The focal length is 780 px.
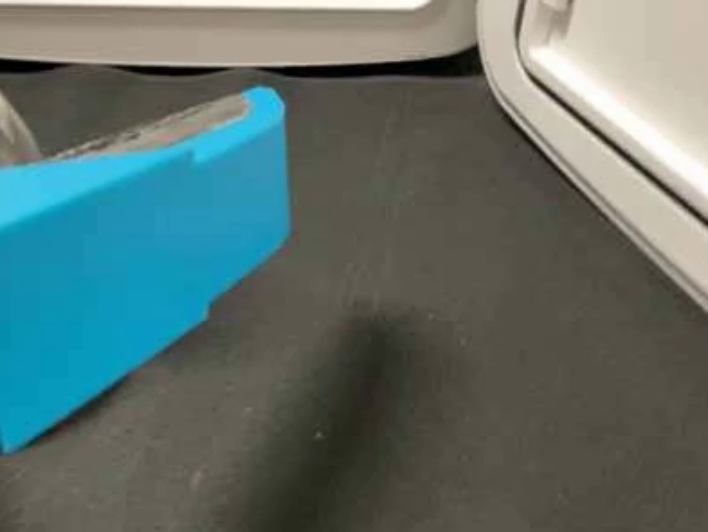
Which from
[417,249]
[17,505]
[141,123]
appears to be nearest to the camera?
[17,505]

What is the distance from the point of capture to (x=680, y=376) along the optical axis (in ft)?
0.698

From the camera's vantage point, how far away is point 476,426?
0.201 m

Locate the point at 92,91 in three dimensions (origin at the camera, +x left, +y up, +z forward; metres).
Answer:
(0.104, 0.069, 0.308)

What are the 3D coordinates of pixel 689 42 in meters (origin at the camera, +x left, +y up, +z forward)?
(-0.087, 0.058, 0.210)

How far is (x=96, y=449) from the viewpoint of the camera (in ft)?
0.641

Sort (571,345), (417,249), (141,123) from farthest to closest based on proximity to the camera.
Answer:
(141,123) > (417,249) > (571,345)

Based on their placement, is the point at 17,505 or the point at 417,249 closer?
the point at 17,505

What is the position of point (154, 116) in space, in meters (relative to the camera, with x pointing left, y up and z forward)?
(0.076, 0.057, 0.296)

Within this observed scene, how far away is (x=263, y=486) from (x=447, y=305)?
0.076m

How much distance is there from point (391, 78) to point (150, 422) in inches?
6.93

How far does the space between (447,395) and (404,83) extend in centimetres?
14.9

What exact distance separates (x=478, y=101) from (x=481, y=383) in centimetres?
13.2

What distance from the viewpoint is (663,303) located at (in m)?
0.231

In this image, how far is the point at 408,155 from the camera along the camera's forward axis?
0.279m

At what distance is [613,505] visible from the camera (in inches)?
7.34

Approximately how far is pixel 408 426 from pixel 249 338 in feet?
0.170

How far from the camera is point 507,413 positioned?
20.4 cm

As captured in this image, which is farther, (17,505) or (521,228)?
(521,228)

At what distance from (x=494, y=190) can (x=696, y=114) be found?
0.227 feet

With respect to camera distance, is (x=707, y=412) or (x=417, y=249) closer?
(x=707, y=412)

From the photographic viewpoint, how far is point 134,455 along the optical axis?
194mm

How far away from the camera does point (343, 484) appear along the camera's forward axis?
0.189 metres
